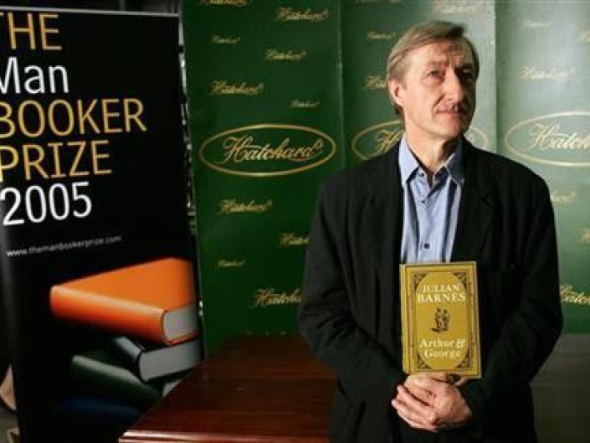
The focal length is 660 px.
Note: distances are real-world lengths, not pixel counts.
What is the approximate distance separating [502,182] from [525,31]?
1517 millimetres

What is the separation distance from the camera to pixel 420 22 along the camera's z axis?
262 cm

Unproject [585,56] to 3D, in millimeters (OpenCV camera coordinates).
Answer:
(1108, -629, 2538)

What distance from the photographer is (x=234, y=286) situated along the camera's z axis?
278cm

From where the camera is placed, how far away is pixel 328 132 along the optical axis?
2.69 meters

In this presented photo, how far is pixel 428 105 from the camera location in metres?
1.26

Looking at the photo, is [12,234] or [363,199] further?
[12,234]

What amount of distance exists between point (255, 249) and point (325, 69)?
78 cm

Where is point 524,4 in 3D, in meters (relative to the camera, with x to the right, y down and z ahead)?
(0.88, -0.83, 2.55)

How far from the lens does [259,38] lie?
105 inches

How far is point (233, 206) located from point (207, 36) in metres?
0.69

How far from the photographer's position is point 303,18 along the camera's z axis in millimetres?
2631

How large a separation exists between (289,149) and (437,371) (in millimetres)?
1606

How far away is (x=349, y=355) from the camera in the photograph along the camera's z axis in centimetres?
129

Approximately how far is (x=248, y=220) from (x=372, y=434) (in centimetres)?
155

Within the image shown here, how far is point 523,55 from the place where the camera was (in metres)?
2.57

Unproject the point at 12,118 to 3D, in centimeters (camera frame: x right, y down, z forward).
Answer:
(-104, -38, 245)

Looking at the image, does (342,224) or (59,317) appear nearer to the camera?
(342,224)

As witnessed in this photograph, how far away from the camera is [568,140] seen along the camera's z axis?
258 centimetres

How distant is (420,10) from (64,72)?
140 cm
